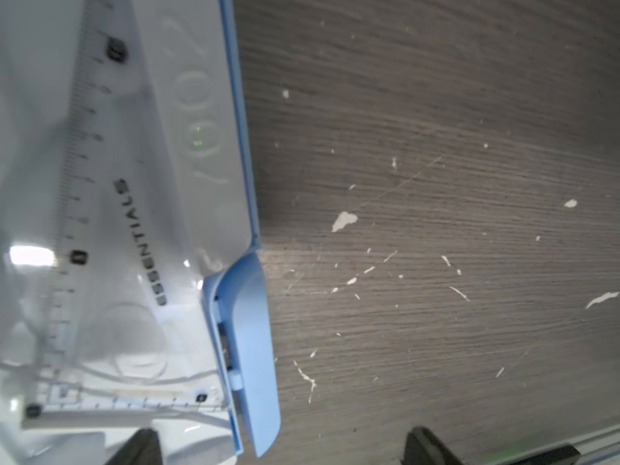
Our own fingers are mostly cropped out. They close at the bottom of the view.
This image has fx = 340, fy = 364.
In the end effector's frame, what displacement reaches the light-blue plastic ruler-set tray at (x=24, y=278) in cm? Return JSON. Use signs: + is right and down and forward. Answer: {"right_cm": -6.2, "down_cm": -4.6, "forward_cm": 1.1}
